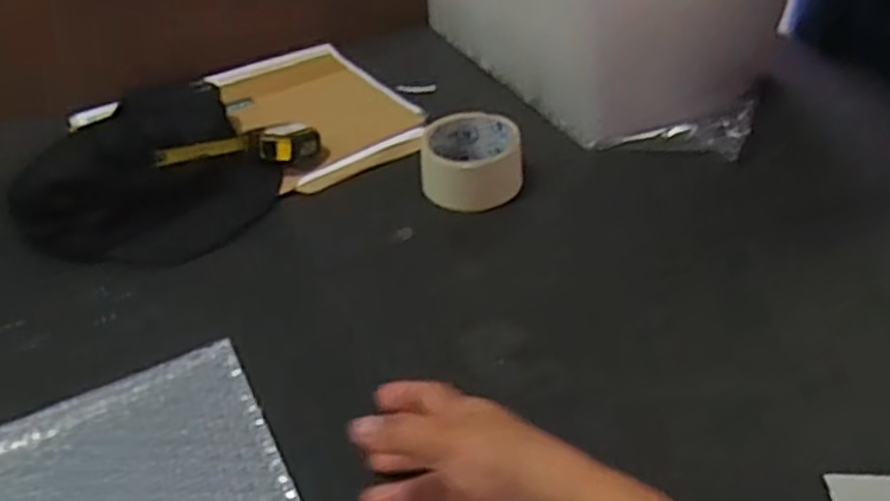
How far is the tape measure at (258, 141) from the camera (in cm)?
69.9
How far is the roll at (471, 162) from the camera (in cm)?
69.2
